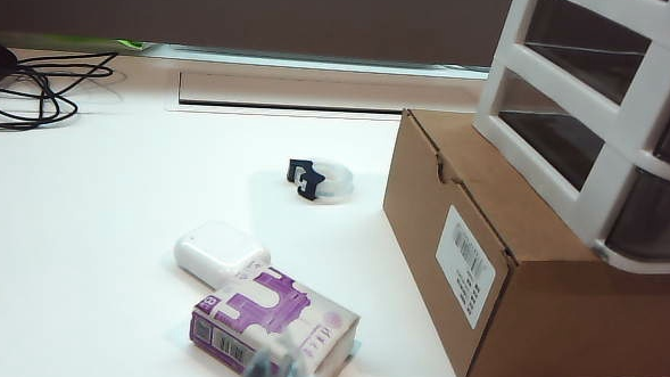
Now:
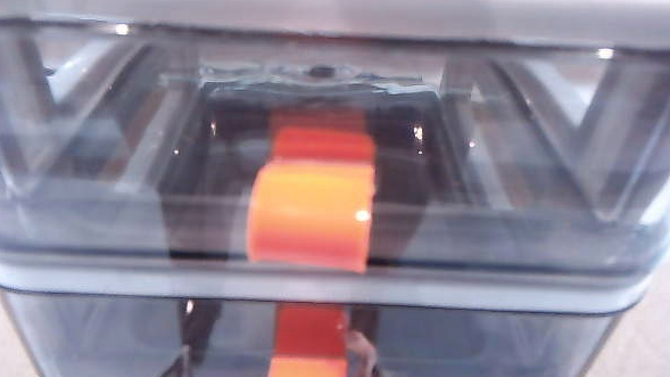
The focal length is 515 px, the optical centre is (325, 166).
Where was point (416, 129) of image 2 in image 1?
out of view
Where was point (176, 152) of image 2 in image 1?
out of view
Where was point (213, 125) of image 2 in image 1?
out of view
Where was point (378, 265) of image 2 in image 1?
out of view
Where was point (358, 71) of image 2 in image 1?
out of view
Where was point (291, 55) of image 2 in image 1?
out of view
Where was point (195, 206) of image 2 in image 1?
out of view
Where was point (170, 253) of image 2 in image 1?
out of view
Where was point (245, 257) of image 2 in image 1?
out of view
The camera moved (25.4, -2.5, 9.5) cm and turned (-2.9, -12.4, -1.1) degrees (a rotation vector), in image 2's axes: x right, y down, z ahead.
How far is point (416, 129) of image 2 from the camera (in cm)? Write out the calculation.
Same point in image 1: out of view, so can't triangulate
Depth ~ 8.5 cm
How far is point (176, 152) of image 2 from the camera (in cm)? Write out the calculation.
Same point in image 1: out of view, so can't triangulate
Depth ~ 8.8 cm
